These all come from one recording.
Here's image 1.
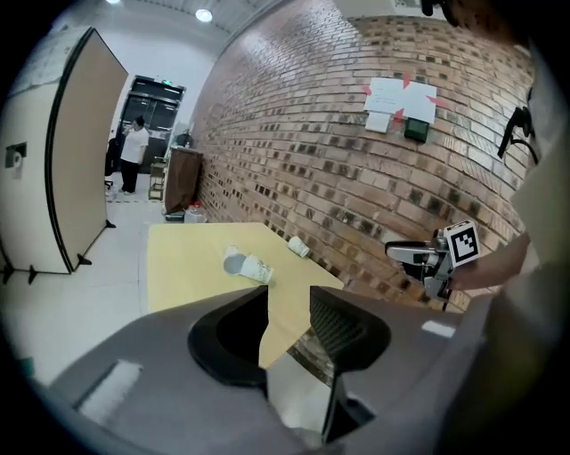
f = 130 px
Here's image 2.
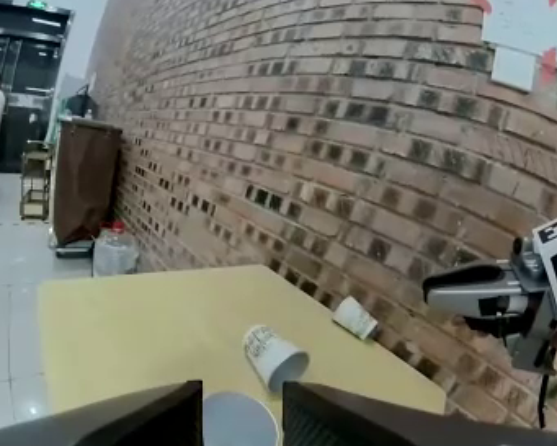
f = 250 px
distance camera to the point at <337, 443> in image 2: 0.057 m
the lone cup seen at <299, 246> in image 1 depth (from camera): 0.616 m
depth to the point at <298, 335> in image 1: 0.267 m
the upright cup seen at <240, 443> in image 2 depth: 0.181 m
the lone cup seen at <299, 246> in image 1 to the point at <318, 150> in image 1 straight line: 0.476 m
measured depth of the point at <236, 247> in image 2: 0.861 m
